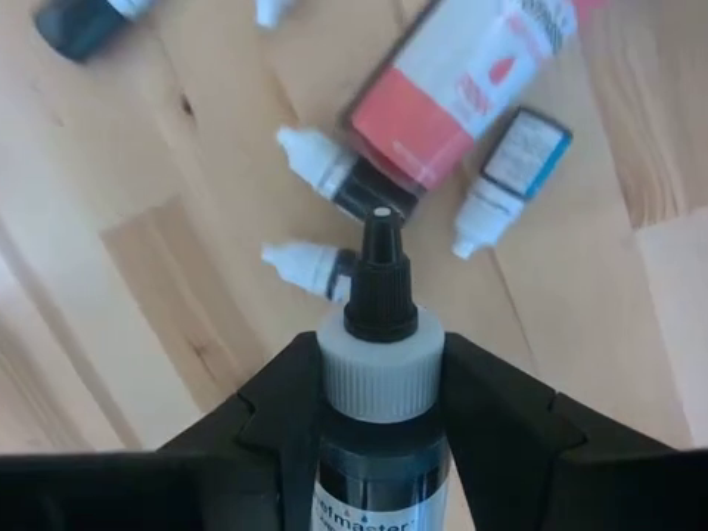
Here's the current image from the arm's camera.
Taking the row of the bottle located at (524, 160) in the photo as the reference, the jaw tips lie below it.
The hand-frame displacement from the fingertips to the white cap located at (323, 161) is 1.4 centimeters left, 3.5 centimeters up and 5.5 centimeters forward.
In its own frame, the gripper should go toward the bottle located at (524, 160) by 4.5 centimeters right and 3.7 centimeters up.
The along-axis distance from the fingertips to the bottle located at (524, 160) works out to 4.6 centimeters.
